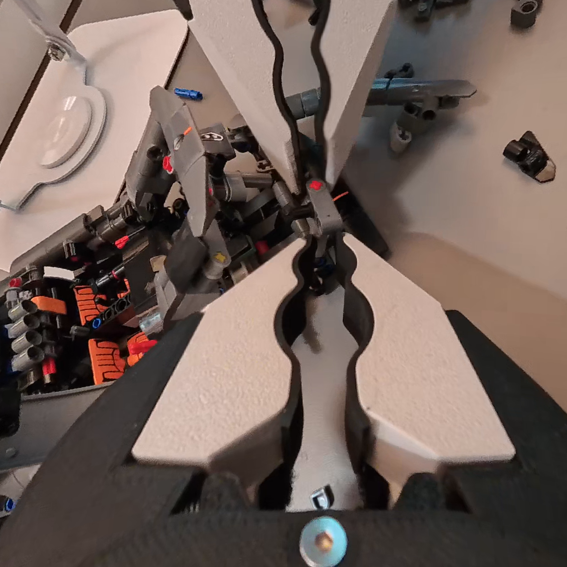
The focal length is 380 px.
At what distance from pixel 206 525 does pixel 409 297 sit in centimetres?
6.7

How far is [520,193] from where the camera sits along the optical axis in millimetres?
147

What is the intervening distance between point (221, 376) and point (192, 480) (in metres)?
0.021

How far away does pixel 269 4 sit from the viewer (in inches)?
10.14

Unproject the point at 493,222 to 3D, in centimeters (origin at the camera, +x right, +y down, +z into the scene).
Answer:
(8.9, -2.6, 14.9)

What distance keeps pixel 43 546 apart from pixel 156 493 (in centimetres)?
1.5

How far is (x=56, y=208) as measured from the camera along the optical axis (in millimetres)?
302

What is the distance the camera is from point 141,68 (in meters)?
0.303

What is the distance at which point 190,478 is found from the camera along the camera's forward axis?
0.063m

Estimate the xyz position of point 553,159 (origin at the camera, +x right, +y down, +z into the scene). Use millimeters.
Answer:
(112, -51, 143)

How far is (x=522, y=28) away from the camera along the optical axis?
0.540ft

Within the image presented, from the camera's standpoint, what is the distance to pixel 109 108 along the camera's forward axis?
12.07 inches

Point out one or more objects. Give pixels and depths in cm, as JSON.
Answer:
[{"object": "red pin", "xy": [316, 185], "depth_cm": 14.0}]

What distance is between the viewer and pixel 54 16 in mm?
411
